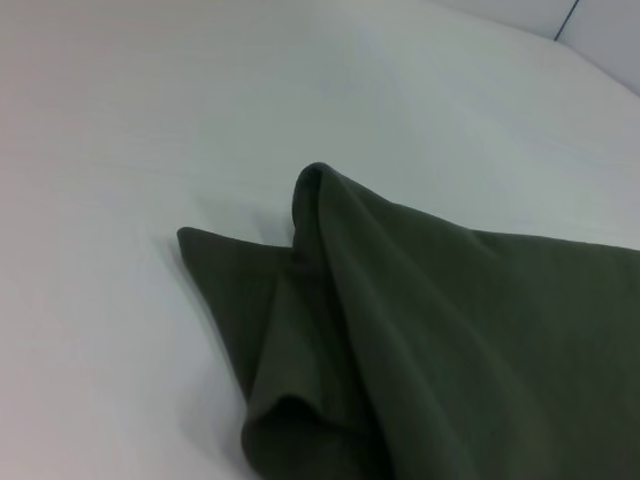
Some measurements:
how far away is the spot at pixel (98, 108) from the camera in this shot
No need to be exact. 40 cm
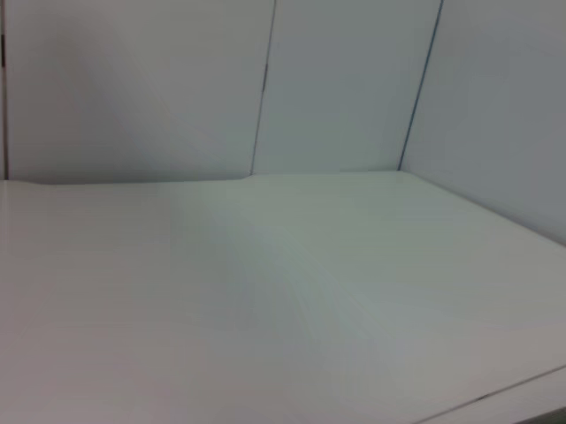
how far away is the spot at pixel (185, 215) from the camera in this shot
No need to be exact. 76 cm
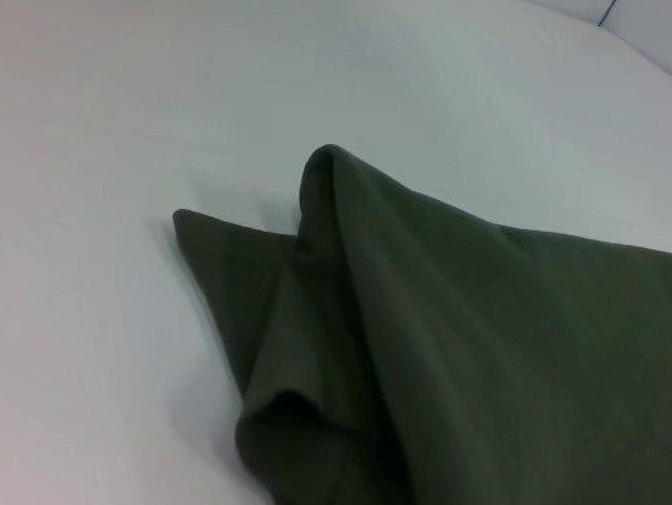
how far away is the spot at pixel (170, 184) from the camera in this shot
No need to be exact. 36 cm
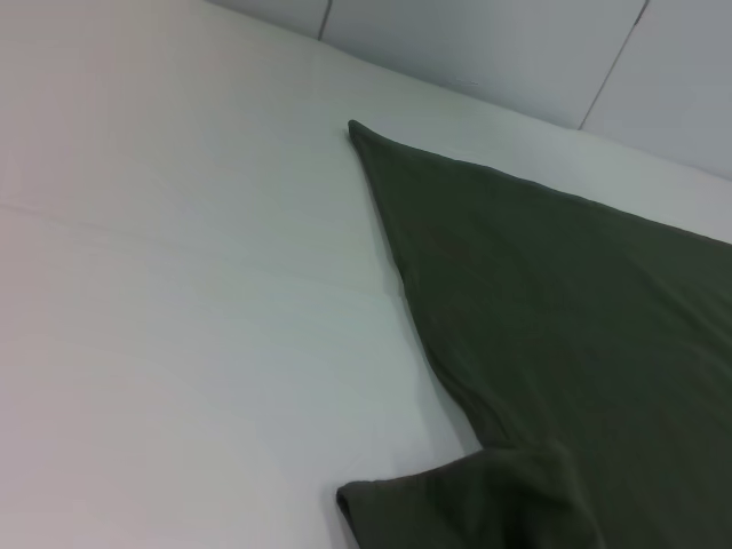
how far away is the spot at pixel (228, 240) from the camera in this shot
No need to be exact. 37 cm
